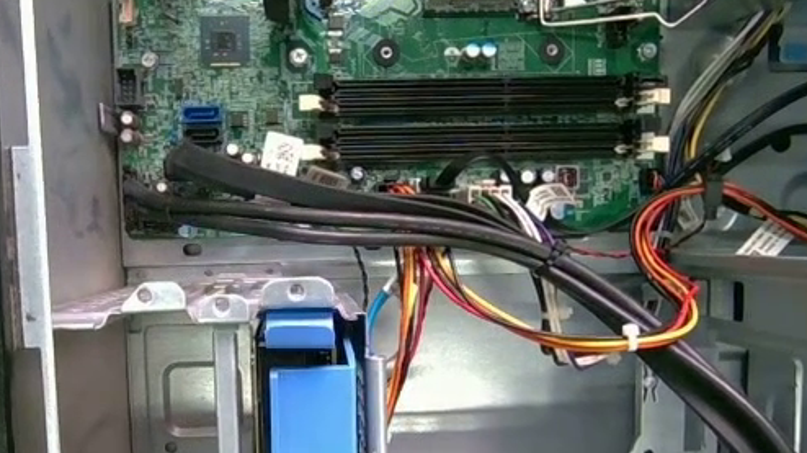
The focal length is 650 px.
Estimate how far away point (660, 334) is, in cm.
21.3
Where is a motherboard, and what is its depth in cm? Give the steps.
Pixel: (353, 33)
Edge pixels: (116, 60), (657, 60)
Size in pixels = 657 - 116 = 541 px
True size ~ 24.3 cm
Distance = focal length * true size / size in pixels = 650 * 24.3 / 541 = 29.2 cm
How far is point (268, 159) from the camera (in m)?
0.223
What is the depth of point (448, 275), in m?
0.237
